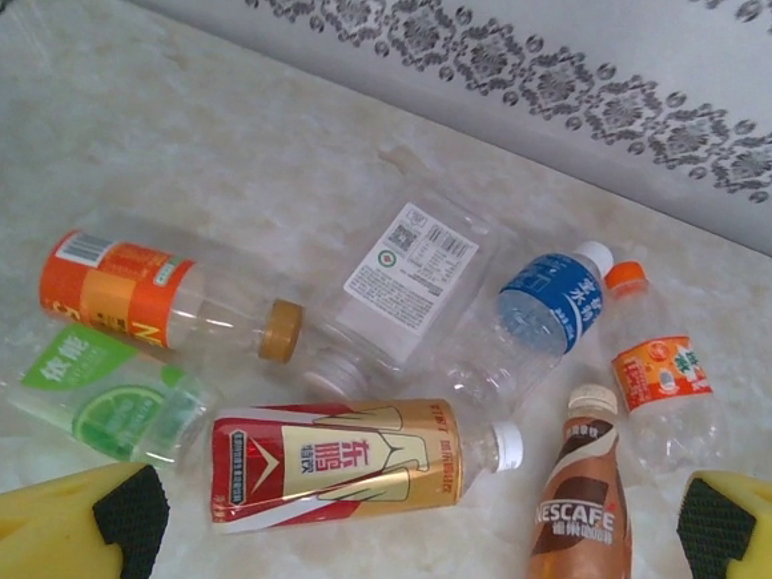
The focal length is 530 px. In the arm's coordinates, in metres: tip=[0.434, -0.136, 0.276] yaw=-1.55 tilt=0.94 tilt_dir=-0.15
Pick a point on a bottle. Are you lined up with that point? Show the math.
Bottle: pixel (679, 430)
Going straight down, the gripper lands at: (319, 542)
Gap right in the picture ≈ 0.225 m
Gap up in the picture ≈ 0.069 m
Picture right, in the arm's axes = (cos(yaw), sin(yaw)) = (cos(-1.55), sin(-1.55)) = (0.021, -1.000)
Picture up, in the arm's axes = (-sin(yaw), cos(yaw)) = (1.000, 0.021)
Move = gap right × picture right + gap up × picture up = 0.225 × (0.021, -1.000) + 0.069 × (1.000, 0.021) = (0.074, -0.224) m
Goal = tip + move = (0.434, -0.136) + (0.074, -0.224) = (0.508, -0.360) m
Length of the move = √(0.074² + (-0.224)²) = 0.236 m
Lined up (within 0.02 m)? 0.236 ≥ 0.02, so no
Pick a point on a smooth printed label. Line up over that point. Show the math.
Smooth printed label: pixel (406, 277)
Going straight down, the gripper lands at: (319, 542)
Gap right in the picture ≈ 0.039 m
Gap up in the picture ≈ 0.161 m
Picture right, in the arm's axes = (cos(yaw), sin(yaw)) = (cos(-1.55), sin(-1.55)) = (0.021, -1.000)
Picture up, in the arm's axes = (-sin(yaw), cos(yaw)) = (1.000, 0.021)
Move = gap right × picture right + gap up × picture up = 0.039 × (0.021, -1.000) + 0.161 × (1.000, 0.021) = (0.162, -0.036) m
Goal = tip + move = (0.434, -0.136) + (0.162, -0.036) = (0.596, -0.172) m
Length of the move = √(0.162² + (-0.036)²) = 0.166 m
Lined up already (within 0.02 m)? 0.166 ≥ 0.02, so no
